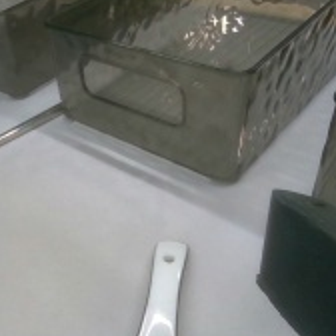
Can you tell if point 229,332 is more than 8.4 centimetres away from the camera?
yes
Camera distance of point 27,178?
It's roughly 28.5 centimetres from the lens.
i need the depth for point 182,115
27.4 centimetres from the camera.
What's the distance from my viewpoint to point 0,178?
The depth is 28.5 centimetres.
